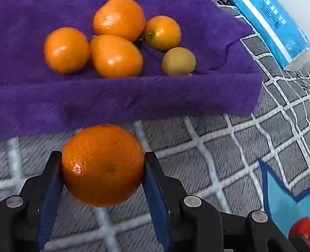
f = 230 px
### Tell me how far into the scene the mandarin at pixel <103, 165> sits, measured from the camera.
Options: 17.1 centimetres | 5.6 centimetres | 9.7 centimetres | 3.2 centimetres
9.7 centimetres

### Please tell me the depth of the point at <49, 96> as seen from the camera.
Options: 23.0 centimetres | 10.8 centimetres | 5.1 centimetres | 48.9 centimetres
10.8 centimetres

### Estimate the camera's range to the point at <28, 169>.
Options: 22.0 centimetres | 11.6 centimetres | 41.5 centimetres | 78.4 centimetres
11.6 centimetres

